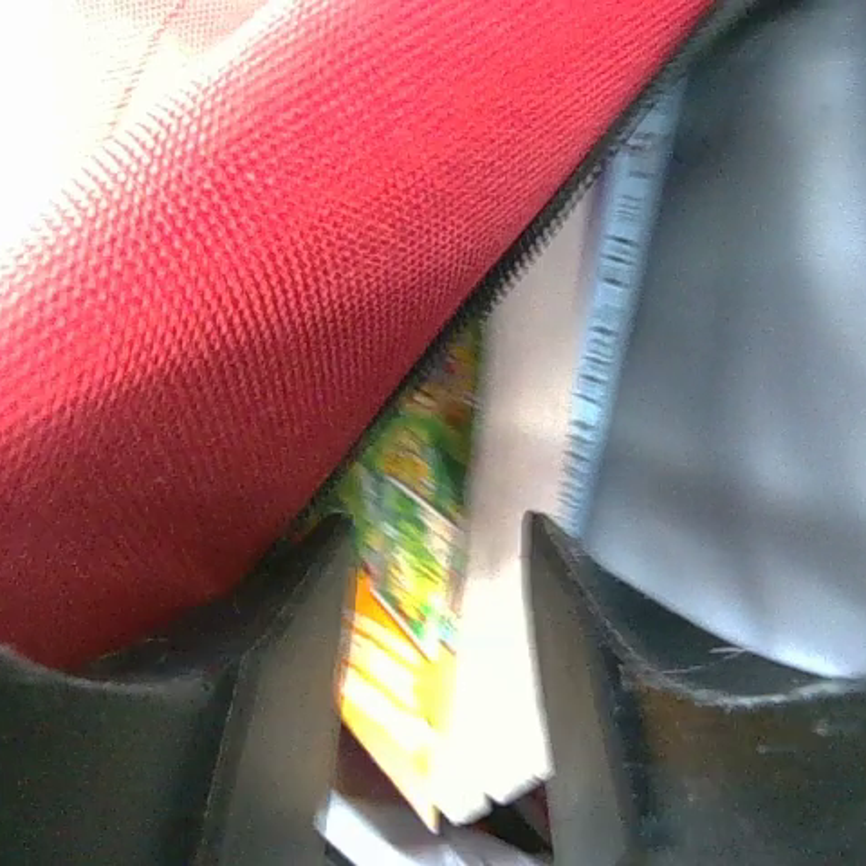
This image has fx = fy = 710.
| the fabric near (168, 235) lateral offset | left 3 centimetres |
